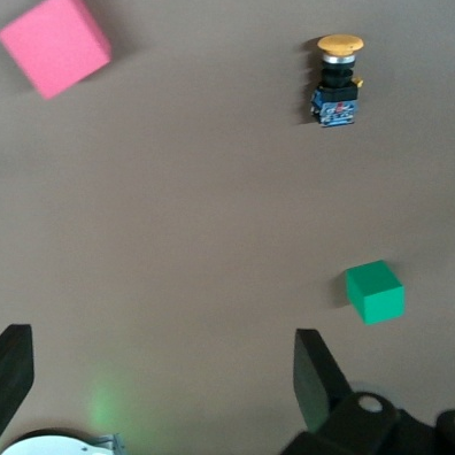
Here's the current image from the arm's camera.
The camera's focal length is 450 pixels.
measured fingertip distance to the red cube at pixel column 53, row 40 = 25.3cm
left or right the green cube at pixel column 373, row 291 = right
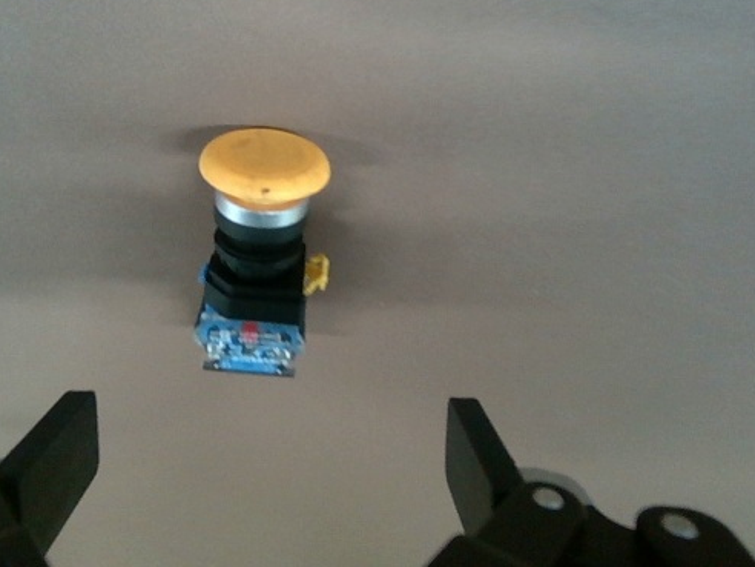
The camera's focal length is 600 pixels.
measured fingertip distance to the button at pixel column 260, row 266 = 4.8cm
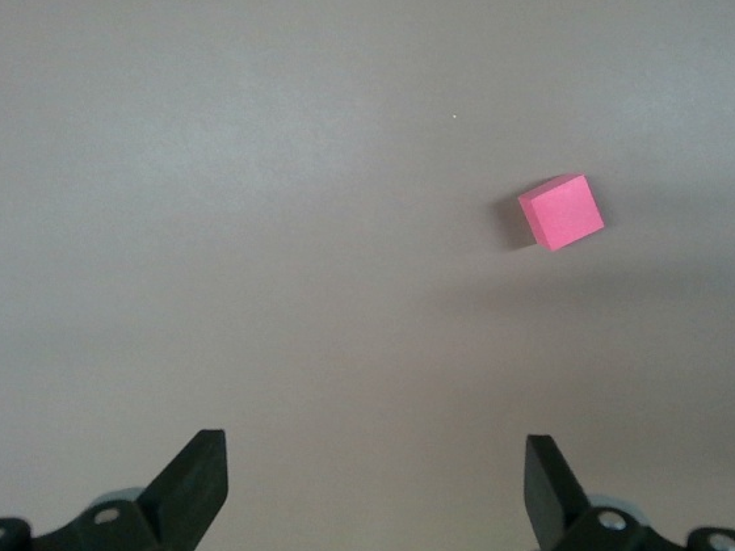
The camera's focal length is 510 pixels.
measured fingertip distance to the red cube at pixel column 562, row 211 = 41.0cm
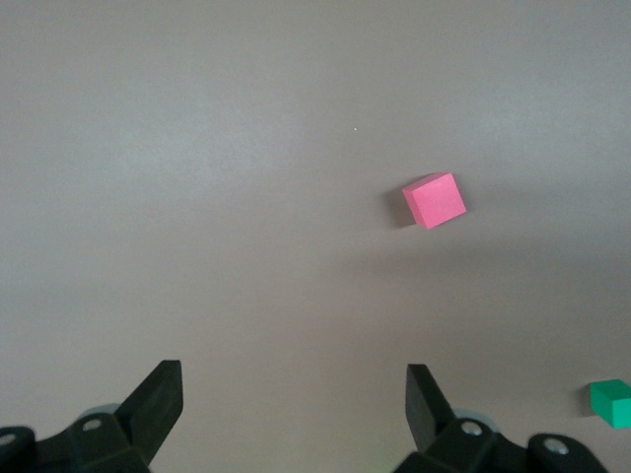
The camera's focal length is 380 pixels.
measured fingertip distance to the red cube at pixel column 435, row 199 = 41.6cm
